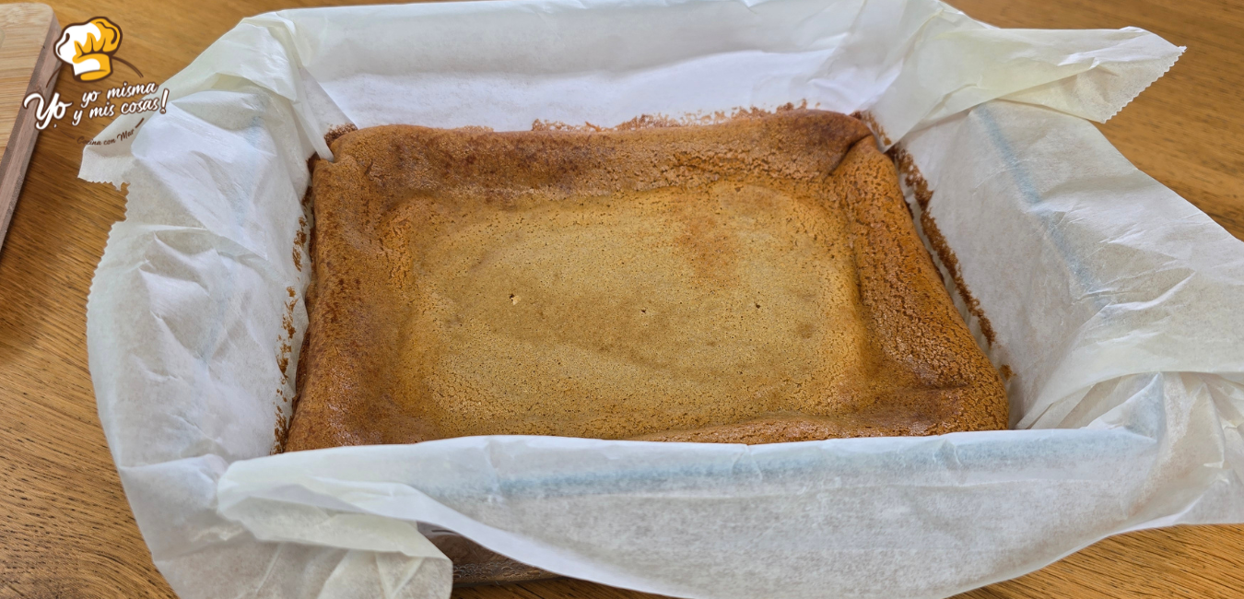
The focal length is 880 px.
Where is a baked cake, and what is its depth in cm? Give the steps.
Pixel: (629, 289)
Endpoints: (316, 279), (948, 299)
Apparent size = √((948 - 316)² + (299 - 279)²) = 632 px
Real size ≈ 27.0 cm
Depth = focal length · real size / apparent size = 880 · 27.0 / 632 = 37.6 cm
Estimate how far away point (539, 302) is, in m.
0.376
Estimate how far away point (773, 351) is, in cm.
36.4
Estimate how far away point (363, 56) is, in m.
0.377
